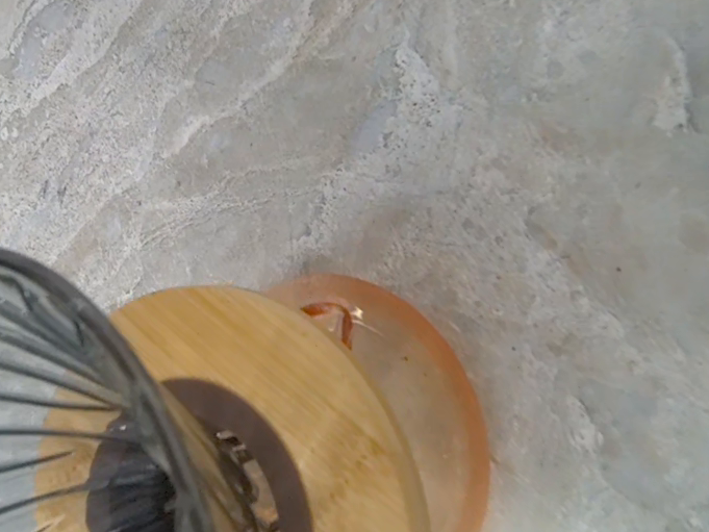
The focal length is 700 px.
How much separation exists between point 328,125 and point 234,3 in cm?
6.6

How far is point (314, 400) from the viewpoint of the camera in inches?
5.75

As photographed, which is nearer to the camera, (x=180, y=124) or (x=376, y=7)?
(x=376, y=7)

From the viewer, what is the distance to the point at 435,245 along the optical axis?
24.1 centimetres

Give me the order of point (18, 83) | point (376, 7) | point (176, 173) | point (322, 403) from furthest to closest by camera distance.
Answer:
point (18, 83)
point (176, 173)
point (376, 7)
point (322, 403)

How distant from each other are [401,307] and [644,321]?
0.227 ft

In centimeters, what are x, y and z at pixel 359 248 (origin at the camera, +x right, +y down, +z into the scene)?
(-0.1, -0.6, 25.1)

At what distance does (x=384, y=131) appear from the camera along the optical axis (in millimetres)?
249

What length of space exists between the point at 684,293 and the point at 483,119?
74mm

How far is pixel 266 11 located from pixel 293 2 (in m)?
0.01

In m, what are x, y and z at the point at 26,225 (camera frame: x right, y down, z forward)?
(-0.157, -0.018, 0.312)

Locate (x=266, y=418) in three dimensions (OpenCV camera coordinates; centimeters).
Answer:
(-2.0, 3.0, 14.9)

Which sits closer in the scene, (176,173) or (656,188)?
(656,188)

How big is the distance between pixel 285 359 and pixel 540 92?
130mm

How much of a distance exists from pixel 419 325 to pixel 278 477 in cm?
10.0

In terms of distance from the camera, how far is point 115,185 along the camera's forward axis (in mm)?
292

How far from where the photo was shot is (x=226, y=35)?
274 millimetres

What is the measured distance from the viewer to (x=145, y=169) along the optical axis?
0.29 m

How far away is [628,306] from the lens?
8.70 inches

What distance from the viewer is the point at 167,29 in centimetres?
28.5

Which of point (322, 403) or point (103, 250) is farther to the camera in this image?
point (103, 250)

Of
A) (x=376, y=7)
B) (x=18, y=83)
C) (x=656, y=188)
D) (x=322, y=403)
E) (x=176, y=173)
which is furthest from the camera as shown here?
(x=18, y=83)

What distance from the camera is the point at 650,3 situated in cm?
22.0
